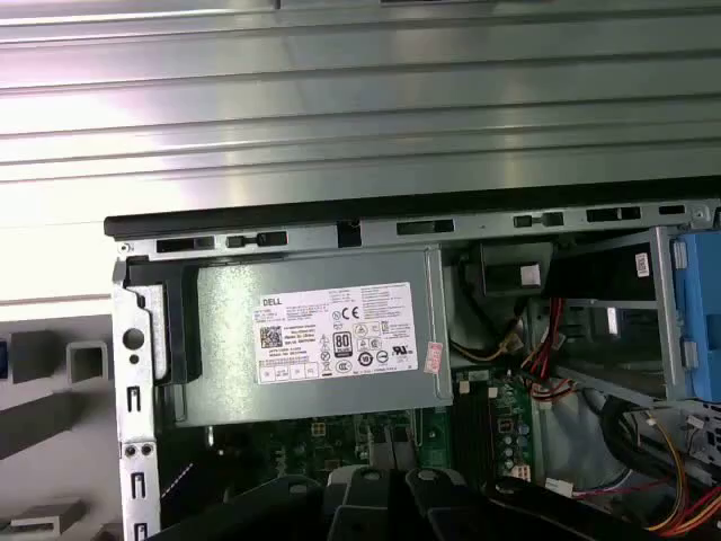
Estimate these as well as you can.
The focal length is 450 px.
Prompt: Is the white sticker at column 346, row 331 or the grey power supply box at column 321, row 335 wider in reality?
Response: The grey power supply box

Prompt: Someone wants to drag the grey power supply box at column 321, row 335 to the grey holder block at column 86, row 357. Do they drag it right or left in the picture?
Response: Left

Prompt: Does sliding the grey holder block at column 86, row 357 across to the grey power supply box at column 321, row 335 bring it closer to the camera or take it farther from the camera?
Response: Closer

